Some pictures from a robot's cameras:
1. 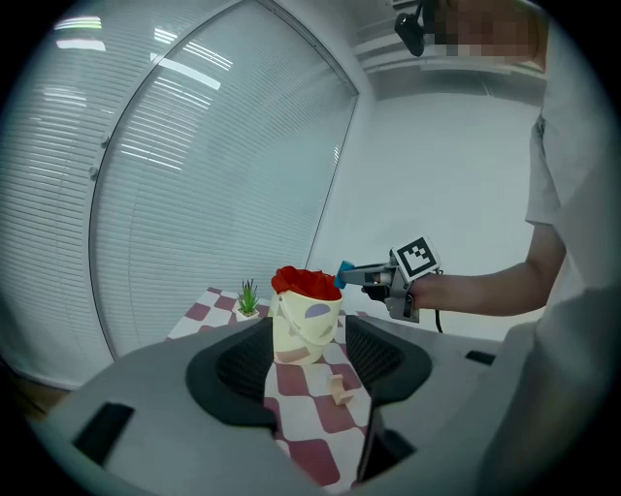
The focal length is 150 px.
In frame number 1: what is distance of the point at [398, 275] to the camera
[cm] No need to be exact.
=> 23 centimeters
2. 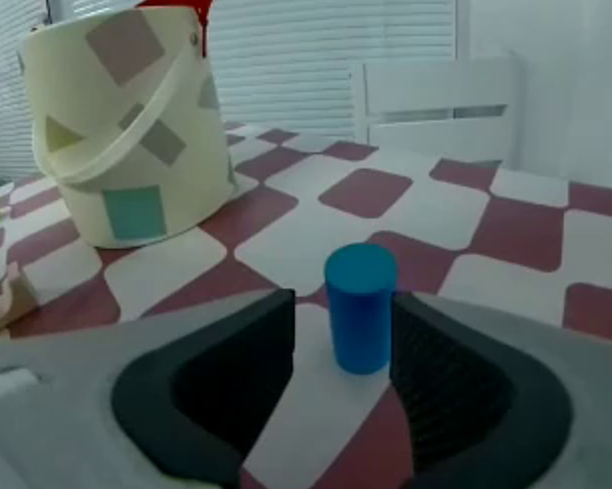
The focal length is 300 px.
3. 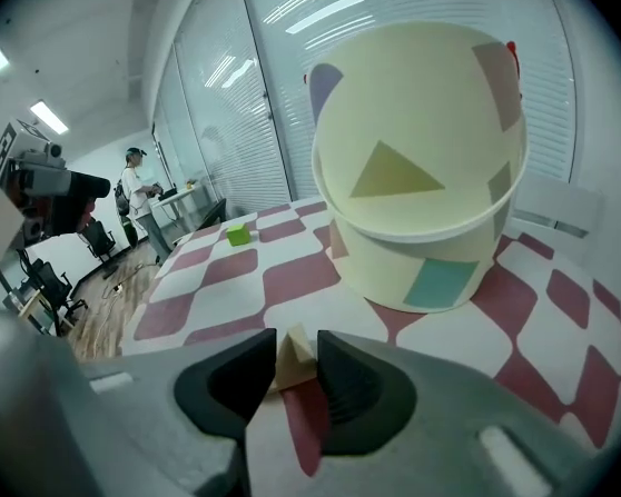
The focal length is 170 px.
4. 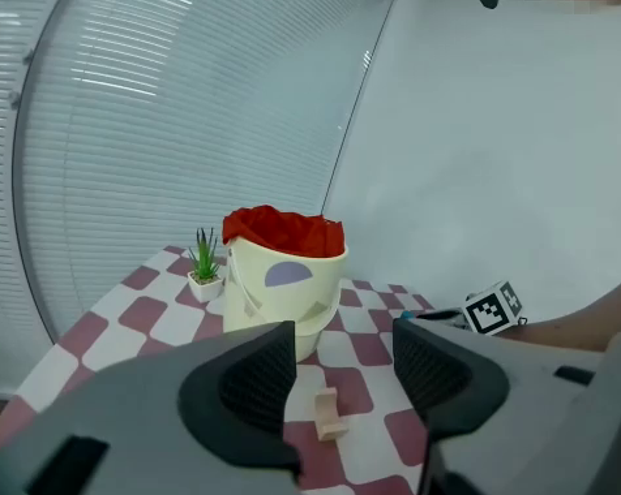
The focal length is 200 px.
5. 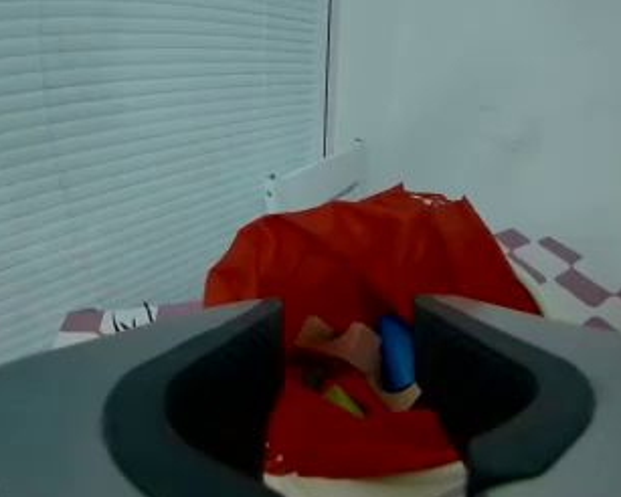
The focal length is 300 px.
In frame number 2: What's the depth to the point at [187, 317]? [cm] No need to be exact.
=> 9 centimeters
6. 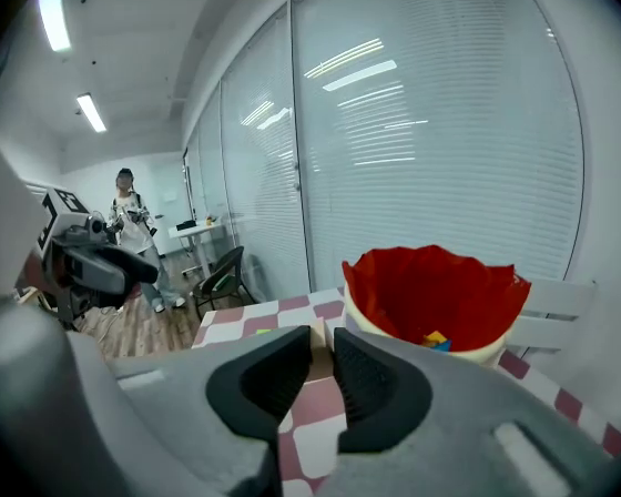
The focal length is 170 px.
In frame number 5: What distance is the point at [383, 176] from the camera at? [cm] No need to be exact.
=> 94 centimeters
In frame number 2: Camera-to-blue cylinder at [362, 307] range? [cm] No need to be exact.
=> 13 centimeters
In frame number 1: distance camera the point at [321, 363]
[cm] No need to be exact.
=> 32 centimeters
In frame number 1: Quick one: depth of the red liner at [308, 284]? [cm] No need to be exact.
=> 43 centimeters
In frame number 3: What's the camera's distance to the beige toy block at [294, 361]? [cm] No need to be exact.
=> 11 centimeters
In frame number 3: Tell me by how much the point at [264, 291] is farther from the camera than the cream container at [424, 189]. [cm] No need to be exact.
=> 10 centimeters
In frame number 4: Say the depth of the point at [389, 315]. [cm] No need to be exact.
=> 48 centimeters
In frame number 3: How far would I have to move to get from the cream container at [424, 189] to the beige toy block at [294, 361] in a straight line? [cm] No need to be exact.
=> 14 centimeters
